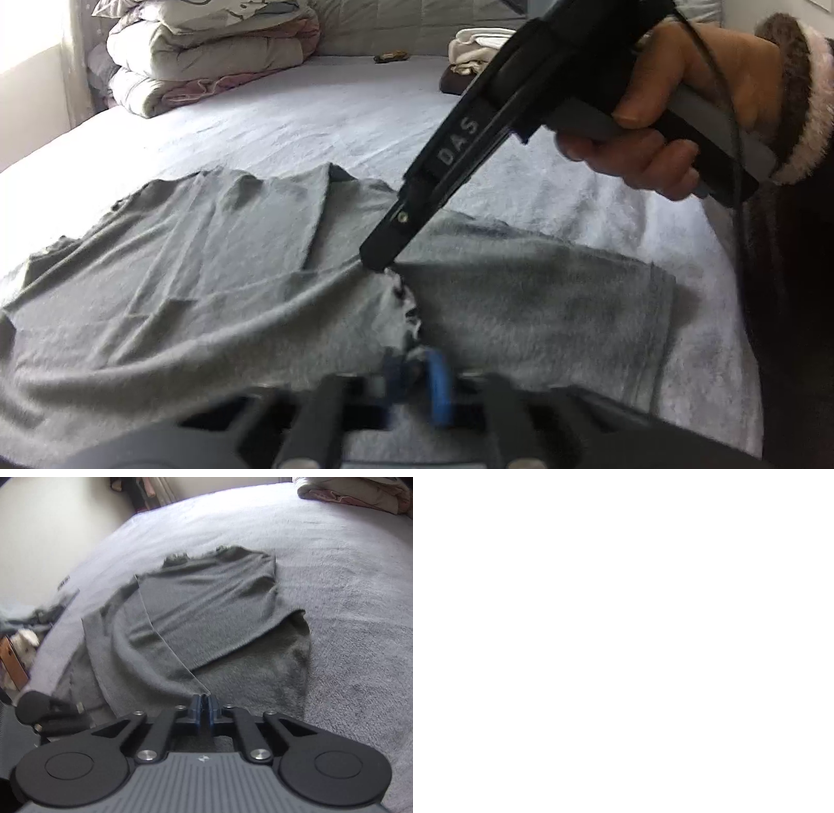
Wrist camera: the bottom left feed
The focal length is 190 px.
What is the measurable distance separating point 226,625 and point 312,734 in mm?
173

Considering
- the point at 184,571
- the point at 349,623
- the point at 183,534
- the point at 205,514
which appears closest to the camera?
the point at 349,623

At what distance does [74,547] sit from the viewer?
146.6cm

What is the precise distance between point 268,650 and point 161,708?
0.389ft

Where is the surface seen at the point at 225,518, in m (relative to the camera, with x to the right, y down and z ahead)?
(0.073, -0.454, 0.533)

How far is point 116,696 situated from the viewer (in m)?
0.215

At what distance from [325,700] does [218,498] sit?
118.7 centimetres

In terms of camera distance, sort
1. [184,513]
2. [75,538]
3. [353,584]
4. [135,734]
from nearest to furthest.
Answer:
[135,734] → [353,584] → [184,513] → [75,538]

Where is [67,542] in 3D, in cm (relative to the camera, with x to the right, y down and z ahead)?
(-141.9, -114.7, 137.1)

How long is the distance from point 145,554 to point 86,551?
5.782 ft

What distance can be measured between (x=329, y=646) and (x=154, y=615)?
9.65 inches

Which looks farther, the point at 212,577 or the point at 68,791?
the point at 212,577

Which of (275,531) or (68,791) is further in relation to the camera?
(275,531)

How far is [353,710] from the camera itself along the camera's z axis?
4.83 inches

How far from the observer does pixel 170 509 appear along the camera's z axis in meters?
1.110

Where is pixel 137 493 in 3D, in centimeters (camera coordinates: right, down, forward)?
(-86.9, -207.9, 175.8)

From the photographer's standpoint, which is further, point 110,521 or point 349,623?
point 110,521

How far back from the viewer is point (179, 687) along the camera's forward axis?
0.185 metres

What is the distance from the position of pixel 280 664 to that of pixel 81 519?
94.95 inches

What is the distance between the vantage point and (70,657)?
0.328 meters

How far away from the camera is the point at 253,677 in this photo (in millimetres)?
174

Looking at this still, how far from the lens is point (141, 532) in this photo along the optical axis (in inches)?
32.41

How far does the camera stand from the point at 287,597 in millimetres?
225
